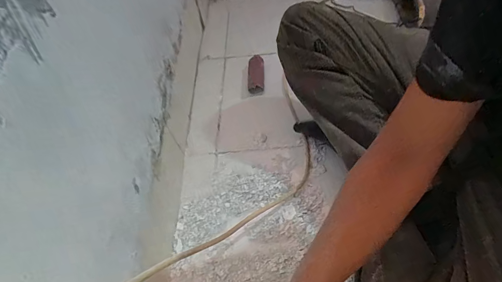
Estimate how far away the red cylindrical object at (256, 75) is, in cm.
68.4
